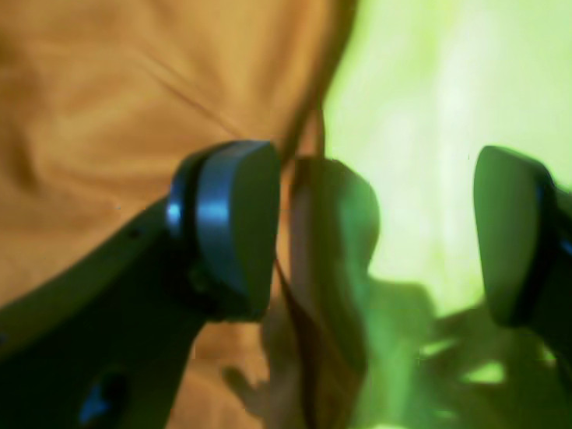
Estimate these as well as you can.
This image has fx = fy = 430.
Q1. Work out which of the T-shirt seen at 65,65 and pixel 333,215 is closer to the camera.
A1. pixel 333,215

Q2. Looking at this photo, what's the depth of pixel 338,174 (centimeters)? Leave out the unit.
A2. 15.6

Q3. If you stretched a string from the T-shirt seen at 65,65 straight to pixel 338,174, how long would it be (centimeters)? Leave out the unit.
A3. 12.4

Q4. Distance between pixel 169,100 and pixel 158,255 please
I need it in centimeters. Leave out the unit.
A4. 10.9

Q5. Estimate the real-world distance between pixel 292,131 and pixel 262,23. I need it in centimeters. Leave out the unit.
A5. 4.2

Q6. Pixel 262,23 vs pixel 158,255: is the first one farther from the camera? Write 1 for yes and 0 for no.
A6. 1

